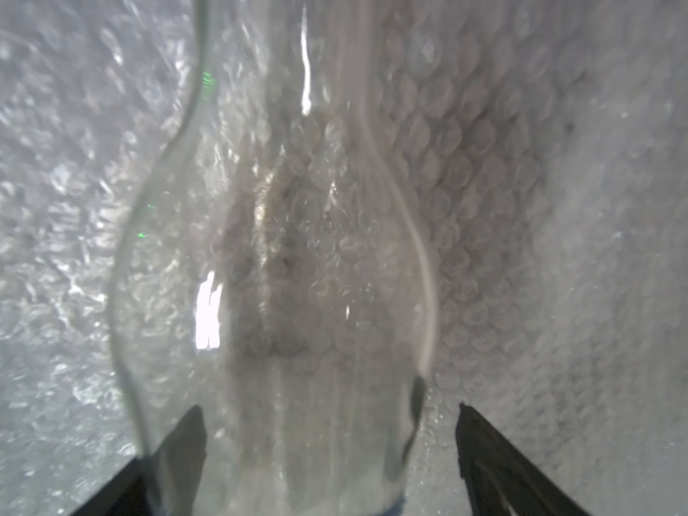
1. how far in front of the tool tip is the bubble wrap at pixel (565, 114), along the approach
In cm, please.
3.9
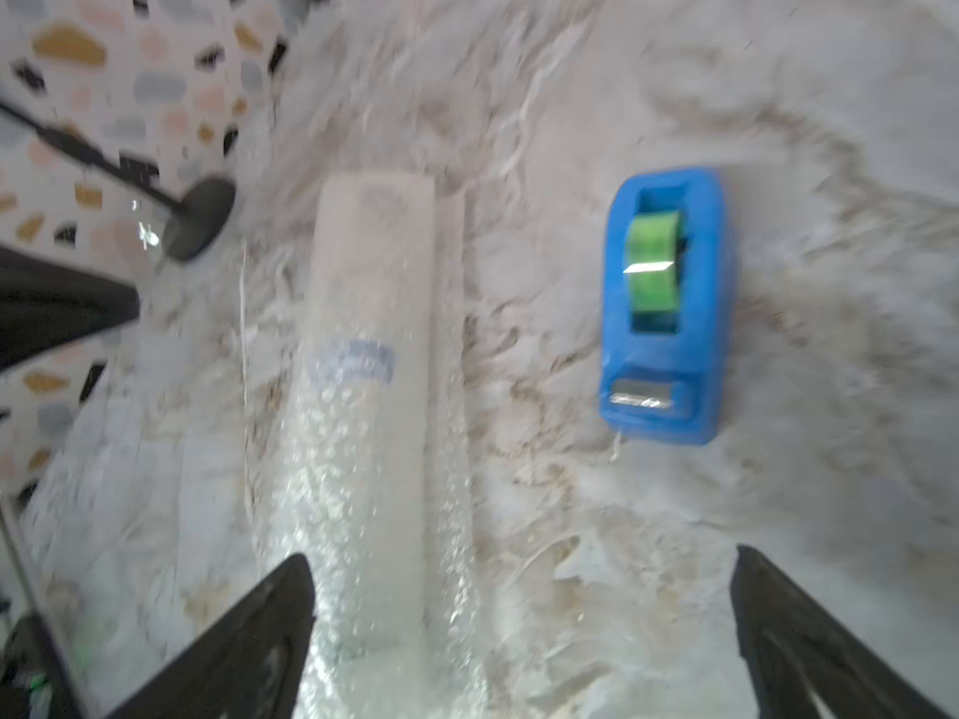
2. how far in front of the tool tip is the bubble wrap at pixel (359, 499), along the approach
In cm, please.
9.3
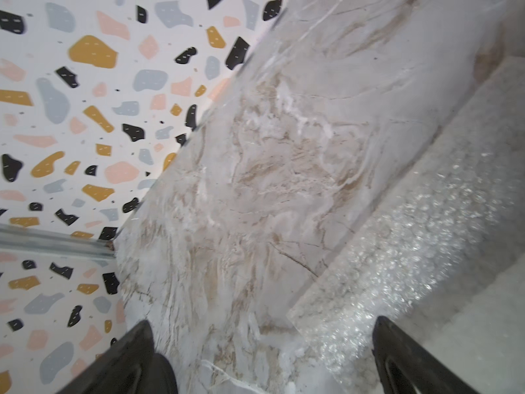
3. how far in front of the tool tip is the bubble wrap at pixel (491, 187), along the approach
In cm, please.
11.2
